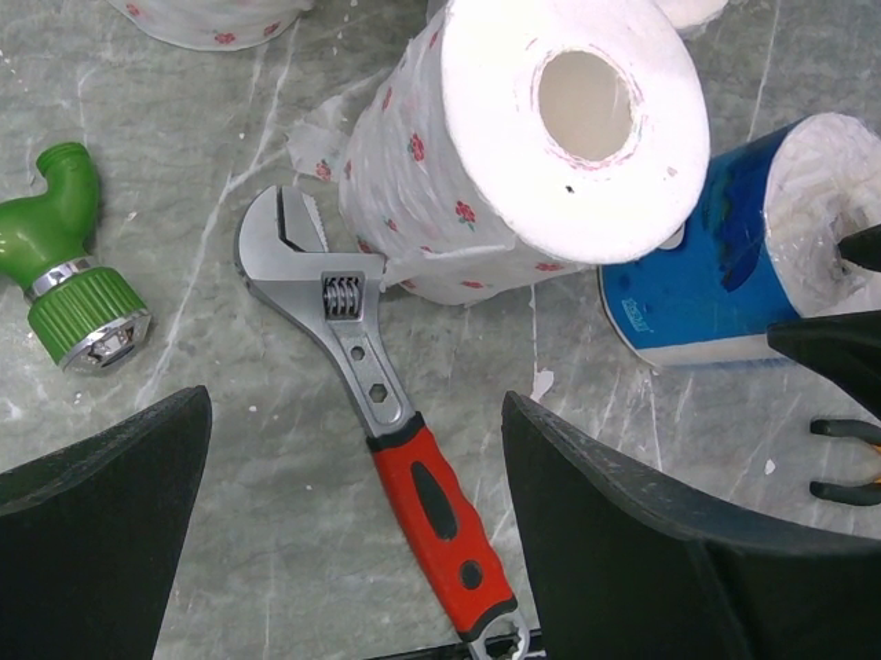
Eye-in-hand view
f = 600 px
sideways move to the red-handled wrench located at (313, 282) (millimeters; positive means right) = -24
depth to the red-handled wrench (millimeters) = 267
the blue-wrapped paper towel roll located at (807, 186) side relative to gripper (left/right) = right
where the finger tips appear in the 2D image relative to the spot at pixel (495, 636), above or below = above
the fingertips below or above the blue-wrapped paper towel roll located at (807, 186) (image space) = below
